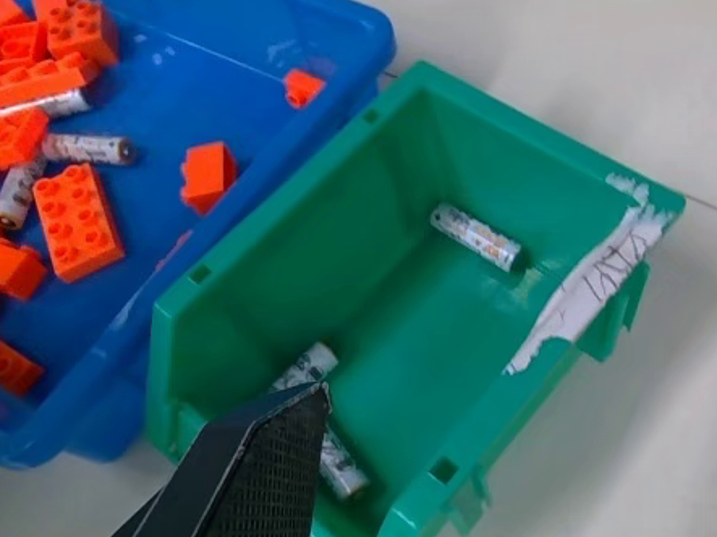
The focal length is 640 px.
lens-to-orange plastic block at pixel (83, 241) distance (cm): 30.1
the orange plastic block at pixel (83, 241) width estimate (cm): 3.1
